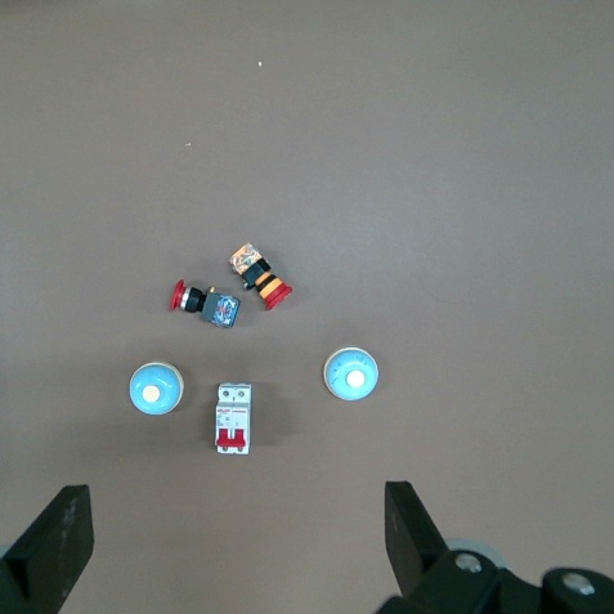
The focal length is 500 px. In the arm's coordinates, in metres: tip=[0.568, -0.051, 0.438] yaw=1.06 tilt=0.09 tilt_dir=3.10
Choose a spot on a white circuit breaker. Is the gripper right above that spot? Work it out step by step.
White circuit breaker: pixel (234, 395)
Going straight down, the gripper lands at: (273, 347)
Gap right in the image ≈ -0.043 m
Gap up in the image ≈ -0.050 m
Image right, in the arm's axes = (cos(yaw), sin(yaw)) = (cos(1.06), sin(1.06)) = (0.489, 0.872)
Image up, in the arm's axes = (-sin(yaw), cos(yaw)) = (-0.872, 0.489)
Move = gap right × image right + gap up × image up = -0.043 × (0.489, 0.872) + (-0.050) × (-0.872, 0.489) = (0.023, -0.062) m
New position = tip + move = (0.568, -0.051) + (0.023, -0.062) = (0.591, -0.113) m
Distance to move = √(0.023² + (-0.062)²) = 0.066 m
Lined up (within 0.02 m)? 0.066 ≥ 0.02, so no
